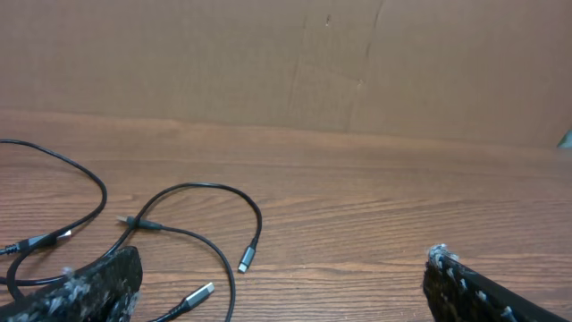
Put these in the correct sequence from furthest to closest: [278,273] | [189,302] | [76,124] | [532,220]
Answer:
[76,124] → [532,220] → [278,273] → [189,302]

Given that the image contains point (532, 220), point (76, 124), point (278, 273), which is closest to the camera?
point (278, 273)

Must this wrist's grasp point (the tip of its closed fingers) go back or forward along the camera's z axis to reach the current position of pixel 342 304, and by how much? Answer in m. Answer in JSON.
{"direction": "forward", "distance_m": 0.187}

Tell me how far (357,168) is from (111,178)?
39.3 centimetres

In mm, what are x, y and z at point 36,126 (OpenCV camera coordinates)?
(-417, -59, 479)

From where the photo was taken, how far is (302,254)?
330 mm

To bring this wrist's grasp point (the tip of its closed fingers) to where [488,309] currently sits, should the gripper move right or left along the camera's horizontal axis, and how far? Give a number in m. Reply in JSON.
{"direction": "right", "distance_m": 0.047}

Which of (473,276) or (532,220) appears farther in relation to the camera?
(532,220)

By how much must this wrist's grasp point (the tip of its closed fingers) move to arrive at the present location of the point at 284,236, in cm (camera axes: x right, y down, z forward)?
(-0.2, 5.6, 25.4)

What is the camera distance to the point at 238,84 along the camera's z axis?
57.6 cm

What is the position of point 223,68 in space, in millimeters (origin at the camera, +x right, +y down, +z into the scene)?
(-121, -179, 556)

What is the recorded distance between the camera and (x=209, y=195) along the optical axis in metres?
0.394

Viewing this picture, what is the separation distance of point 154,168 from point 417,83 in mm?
571

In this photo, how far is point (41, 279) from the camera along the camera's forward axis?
0.836ft

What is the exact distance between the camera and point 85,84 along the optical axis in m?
0.522

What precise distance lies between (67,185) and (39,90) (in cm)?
27.1

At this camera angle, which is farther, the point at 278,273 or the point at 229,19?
the point at 229,19

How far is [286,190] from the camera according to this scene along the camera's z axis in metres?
0.434

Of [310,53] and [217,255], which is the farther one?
[310,53]

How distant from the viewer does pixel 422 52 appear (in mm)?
617

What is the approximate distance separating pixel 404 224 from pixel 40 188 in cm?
47.4

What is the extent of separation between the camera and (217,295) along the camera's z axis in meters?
0.269

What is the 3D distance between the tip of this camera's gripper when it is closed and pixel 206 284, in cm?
20.3

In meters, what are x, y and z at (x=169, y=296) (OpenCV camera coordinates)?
(-0.106, 0.122, 0.261)

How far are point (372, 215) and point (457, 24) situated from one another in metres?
0.470

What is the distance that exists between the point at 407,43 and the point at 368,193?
1.147ft

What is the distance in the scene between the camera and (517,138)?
78.4 cm
